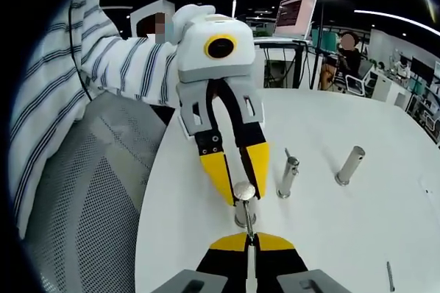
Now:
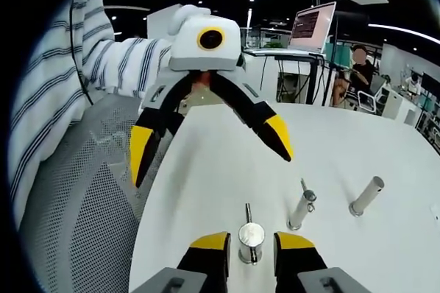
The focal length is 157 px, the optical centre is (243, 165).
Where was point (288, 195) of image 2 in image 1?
[277, 168]
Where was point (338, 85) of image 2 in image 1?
[326, 70]
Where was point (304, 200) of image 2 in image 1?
[289, 166]
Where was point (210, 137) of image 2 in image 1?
hidden
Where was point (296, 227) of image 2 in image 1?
[286, 195]
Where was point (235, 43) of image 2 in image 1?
moved
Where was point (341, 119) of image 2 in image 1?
[325, 101]
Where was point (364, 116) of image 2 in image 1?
[349, 98]
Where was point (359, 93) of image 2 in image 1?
[347, 77]
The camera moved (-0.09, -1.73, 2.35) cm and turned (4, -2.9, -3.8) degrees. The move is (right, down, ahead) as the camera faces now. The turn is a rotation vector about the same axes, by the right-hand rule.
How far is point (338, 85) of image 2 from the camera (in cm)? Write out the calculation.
In image 1: (326, 70)
Lens distortion: too large to triangulate
Depth ~ 170.1 cm
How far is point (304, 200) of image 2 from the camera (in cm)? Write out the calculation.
In image 1: (289, 166)
Lens distortion: too large to triangulate
Depth ~ 13.2 cm
